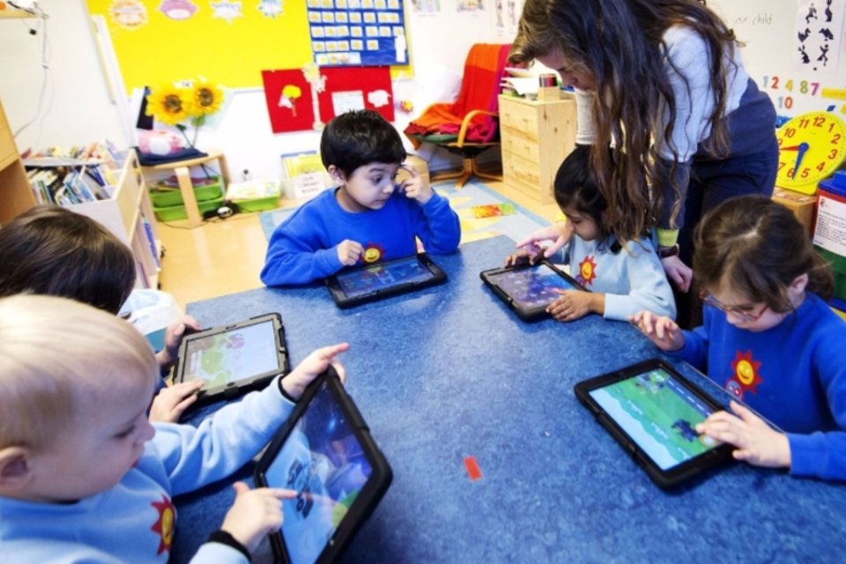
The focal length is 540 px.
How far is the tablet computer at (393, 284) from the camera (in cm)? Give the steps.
Edge pixels: (330, 293), (438, 266)
Physical span ≈ 24.9 cm
Apparent span = √((438 - 330)² + (293 - 266)²) = 111 px
Depth = focal length · physical span / apparent span = 540 · 24.9 / 111 = 121.1 cm
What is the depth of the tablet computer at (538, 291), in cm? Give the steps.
Edge pixels: (480, 273), (583, 289)
Physical span ≈ 21.2 cm
Apparent span = √((583 - 480)² + (289 - 273)²) = 104 px
Depth = focal length · physical span / apparent span = 540 · 21.2 / 104 = 110.1 cm
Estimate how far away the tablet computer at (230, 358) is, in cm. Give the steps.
Edge pixels: (171, 375), (286, 346)
Physical span ≈ 20.7 cm
Apparent span = √((286 - 171)² + (375 - 346)²) = 119 px
Depth = focal length · physical span / apparent span = 540 · 20.7 / 119 = 93.9 cm
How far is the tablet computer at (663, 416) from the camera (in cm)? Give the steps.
Edge pixels: (574, 386), (731, 459)
Physical span ≈ 22.1 cm
Apparent span = √((731 - 574)² + (459 - 386)²) = 173 px
Depth = focal length · physical span / apparent span = 540 · 22.1 / 173 = 69.0 cm
